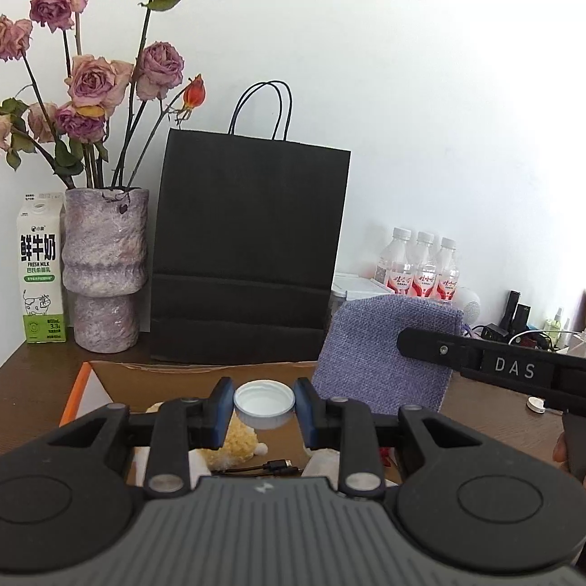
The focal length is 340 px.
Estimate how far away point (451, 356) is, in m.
0.155
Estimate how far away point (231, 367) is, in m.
0.344
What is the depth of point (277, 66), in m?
0.460
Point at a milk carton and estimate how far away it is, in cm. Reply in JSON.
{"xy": [38, 218], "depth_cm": 39.4}
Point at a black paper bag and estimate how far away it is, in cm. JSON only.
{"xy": [249, 222], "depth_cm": 43.8}
